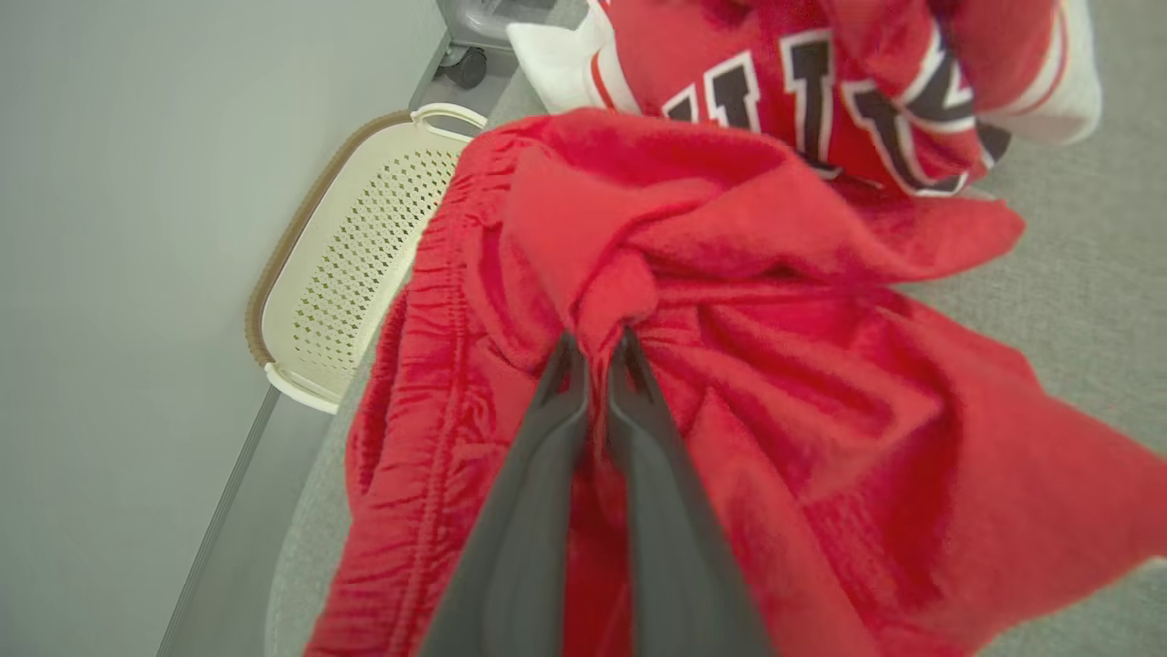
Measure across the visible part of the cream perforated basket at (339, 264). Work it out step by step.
Actual size ≈ 33.0 cm
Opposite edges: (275, 386), (422, 107)
Size in pixels = √((422 - 275)² + (386 - 107)²) = 315 px
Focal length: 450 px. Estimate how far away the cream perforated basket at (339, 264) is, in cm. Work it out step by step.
Distance from the camera = focal length × actual size / size in pixels = 450 × 33.0 / 315 = 47.1 cm
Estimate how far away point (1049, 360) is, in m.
0.134
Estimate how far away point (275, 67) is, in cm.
39.2
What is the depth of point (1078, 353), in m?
0.133
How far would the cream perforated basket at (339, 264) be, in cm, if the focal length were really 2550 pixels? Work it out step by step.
Distance from the camera = focal length × actual size / size in pixels = 2550 × 33.0 / 315 = 267.1 cm
